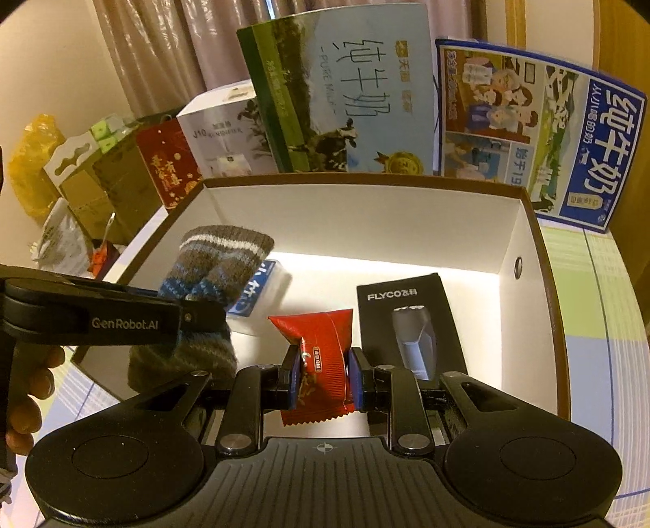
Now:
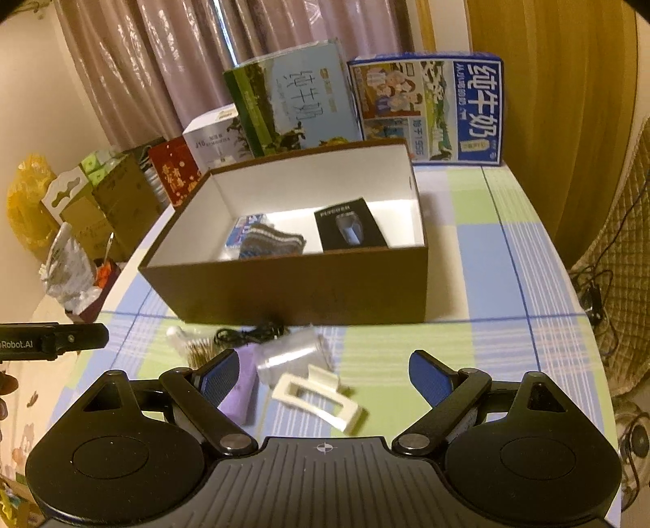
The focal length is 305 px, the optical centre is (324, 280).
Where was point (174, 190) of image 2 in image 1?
[166, 188]
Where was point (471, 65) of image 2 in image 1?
[611, 92]
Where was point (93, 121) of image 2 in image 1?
[114, 82]
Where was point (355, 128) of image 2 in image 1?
[432, 142]
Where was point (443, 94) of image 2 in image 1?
[566, 122]
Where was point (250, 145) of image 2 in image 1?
[271, 143]
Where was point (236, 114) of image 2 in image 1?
[253, 94]
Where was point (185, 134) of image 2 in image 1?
[180, 117]
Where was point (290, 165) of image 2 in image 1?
[328, 194]
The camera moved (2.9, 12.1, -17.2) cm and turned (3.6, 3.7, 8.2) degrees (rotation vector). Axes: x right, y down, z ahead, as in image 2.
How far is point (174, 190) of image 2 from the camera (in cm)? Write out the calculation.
Same point in image 1: (166, 188)
Lens distortion: too large to triangulate
Estimated depth: about 61.9 cm
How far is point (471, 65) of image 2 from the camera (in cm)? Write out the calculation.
Same point in image 1: (611, 92)
Lens distortion: too large to triangulate
Estimated depth: about 37.5 cm
